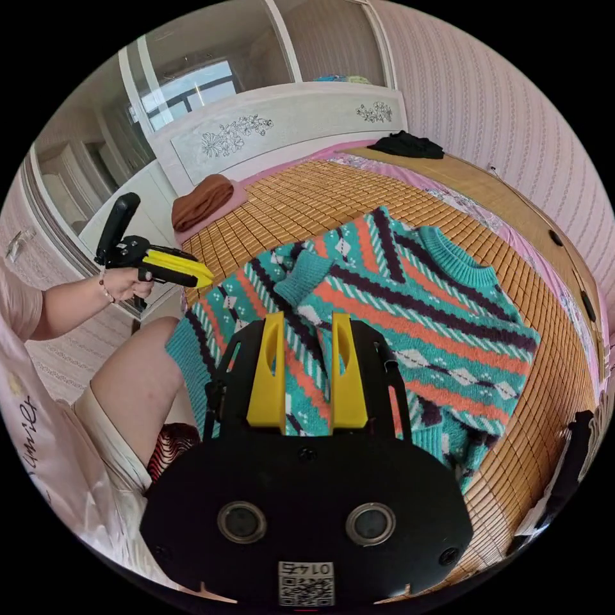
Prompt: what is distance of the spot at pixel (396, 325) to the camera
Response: approx. 262 mm

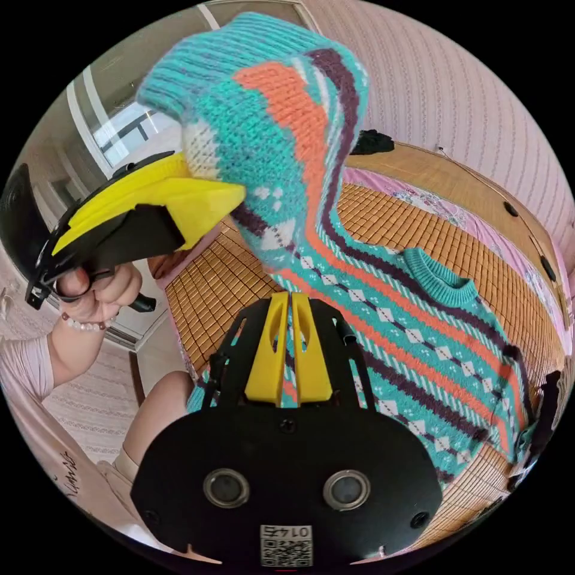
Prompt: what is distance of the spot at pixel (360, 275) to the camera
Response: approx. 385 mm

